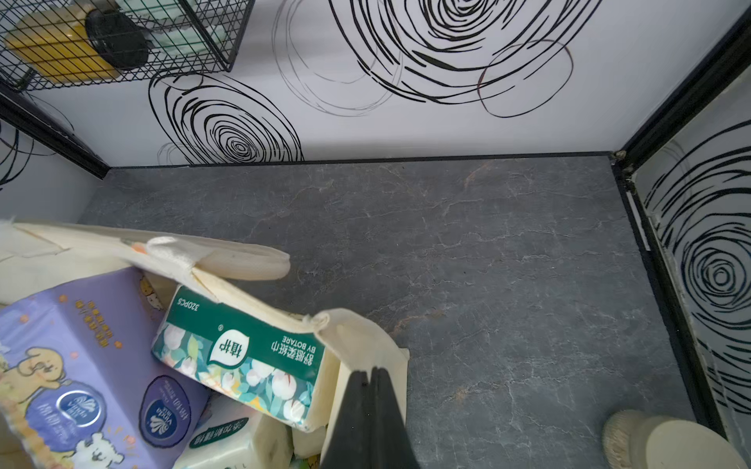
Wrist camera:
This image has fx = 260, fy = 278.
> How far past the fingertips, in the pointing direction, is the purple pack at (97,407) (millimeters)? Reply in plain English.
Looks like 44 mm.
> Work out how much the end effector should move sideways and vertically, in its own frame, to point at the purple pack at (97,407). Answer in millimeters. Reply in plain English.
Move the gripper 181 mm to the left and 87 mm down.
